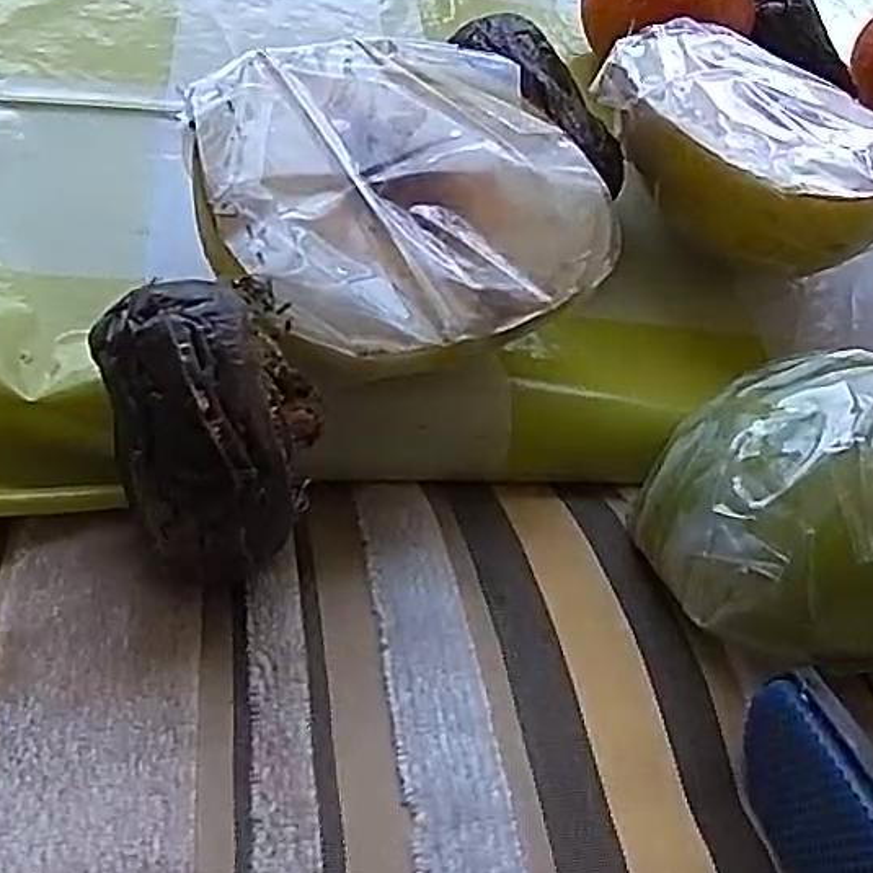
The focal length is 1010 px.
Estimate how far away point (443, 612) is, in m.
0.13
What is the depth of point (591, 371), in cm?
16.7
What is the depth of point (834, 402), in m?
0.12
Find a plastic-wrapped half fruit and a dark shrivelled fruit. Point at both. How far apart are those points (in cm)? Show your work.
Plastic-wrapped half fruit: at (764, 168), depth ≈ 16.2 cm
Dark shrivelled fruit: at (211, 412), depth ≈ 11.7 cm
Gap in the image plane ≈ 10.0 cm
Depth gap = 16.2 - 11.7 = 4.5 cm
Straight-line distance = √(gap in the image plane² + depth gap²) = √(10.0² + 4.5²) = 11.0 cm
